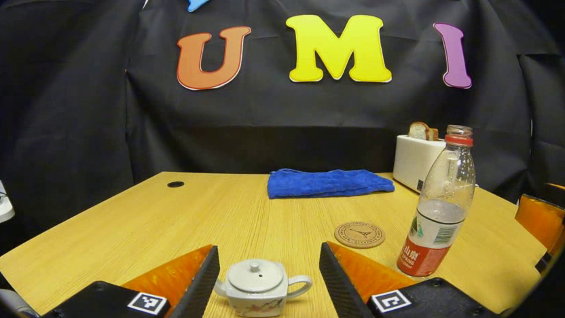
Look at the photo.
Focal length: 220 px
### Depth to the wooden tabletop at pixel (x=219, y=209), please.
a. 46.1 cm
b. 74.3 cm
a

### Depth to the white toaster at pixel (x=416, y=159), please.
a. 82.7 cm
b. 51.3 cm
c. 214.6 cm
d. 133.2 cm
b

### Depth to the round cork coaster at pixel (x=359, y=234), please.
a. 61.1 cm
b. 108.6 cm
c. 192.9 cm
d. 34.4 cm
d

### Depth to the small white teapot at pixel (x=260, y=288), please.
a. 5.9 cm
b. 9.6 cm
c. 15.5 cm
c

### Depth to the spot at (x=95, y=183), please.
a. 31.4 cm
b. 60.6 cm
b

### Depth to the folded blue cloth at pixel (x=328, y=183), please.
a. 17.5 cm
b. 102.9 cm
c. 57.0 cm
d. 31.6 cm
c

